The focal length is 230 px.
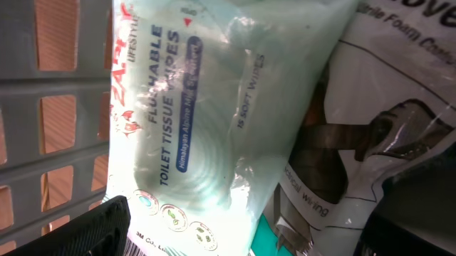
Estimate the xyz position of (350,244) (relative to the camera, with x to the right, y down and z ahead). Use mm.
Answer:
(43, 41, 82)

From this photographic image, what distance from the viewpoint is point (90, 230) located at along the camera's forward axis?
0.241 feet

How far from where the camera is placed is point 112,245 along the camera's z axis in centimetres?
8.6

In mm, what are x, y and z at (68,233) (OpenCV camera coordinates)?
(-46, 30, 65)

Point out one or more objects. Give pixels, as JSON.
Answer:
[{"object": "basket wall", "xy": [49, 92]}]

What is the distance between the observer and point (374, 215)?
0.240 feet

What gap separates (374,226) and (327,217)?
1.8cm

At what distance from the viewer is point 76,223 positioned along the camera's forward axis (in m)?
0.07

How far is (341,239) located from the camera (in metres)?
0.08

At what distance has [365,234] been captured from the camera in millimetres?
74

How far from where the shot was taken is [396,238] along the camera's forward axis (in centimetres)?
6.2

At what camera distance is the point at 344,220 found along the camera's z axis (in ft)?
0.26
